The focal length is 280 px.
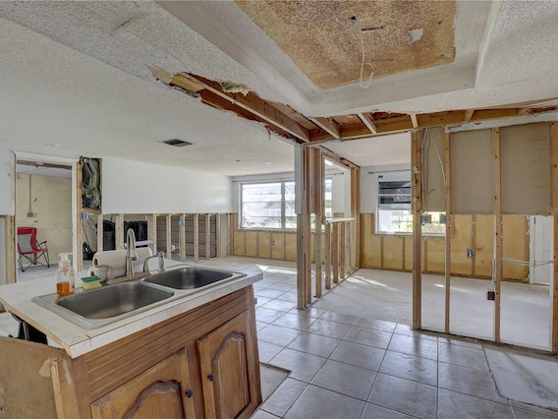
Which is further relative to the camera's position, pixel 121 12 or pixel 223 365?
pixel 223 365

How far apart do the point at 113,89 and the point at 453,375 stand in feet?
12.0

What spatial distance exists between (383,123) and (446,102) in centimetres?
107

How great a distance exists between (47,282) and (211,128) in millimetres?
2295

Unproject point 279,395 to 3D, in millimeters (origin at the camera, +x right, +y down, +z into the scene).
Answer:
(-1, 1384, 2062)

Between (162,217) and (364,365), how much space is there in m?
6.55

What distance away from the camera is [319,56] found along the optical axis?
1.87m

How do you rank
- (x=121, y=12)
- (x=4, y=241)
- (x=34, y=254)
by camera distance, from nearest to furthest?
(x=121, y=12), (x=4, y=241), (x=34, y=254)

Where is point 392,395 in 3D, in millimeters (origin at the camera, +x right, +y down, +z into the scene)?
(825, 1363, 2068)

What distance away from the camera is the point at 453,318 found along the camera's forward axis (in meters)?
3.51

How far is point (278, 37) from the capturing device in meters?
1.64

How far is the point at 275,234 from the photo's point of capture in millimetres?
7373

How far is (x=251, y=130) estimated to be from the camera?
349 centimetres

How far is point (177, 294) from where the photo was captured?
1.52 m

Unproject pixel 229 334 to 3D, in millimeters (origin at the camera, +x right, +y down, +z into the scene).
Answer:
(-314, 784, 1722)

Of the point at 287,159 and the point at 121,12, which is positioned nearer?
the point at 121,12

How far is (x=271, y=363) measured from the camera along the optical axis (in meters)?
2.48

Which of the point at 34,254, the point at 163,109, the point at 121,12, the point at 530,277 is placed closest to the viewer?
the point at 121,12

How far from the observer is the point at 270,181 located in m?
7.63

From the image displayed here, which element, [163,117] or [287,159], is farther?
[287,159]

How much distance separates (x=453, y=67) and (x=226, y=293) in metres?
2.21

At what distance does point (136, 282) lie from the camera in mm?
1776

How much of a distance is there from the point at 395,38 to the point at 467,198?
206 centimetres
